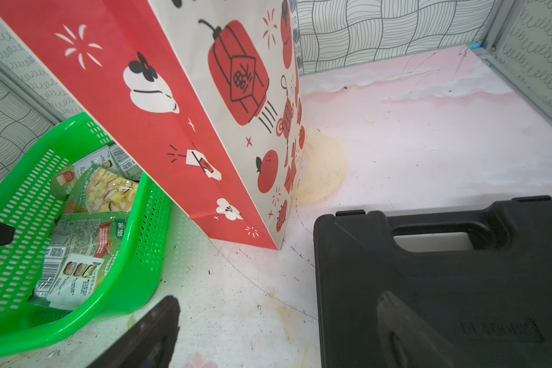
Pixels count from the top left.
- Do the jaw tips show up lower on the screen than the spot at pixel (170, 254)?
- Yes.
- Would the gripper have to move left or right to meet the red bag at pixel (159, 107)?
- Easy: left.
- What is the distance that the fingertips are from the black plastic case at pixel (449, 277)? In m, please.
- Around 0.149m, I'd say.
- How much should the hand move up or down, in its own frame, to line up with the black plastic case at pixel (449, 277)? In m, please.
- It's 0.044m down in the gripper's frame.
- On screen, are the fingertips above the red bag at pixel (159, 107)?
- No.
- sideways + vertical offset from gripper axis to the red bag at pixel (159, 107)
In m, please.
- The gripper should go 0.089m left and 0.065m up.
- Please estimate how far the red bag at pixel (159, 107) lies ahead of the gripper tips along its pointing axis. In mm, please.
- 102mm forward.
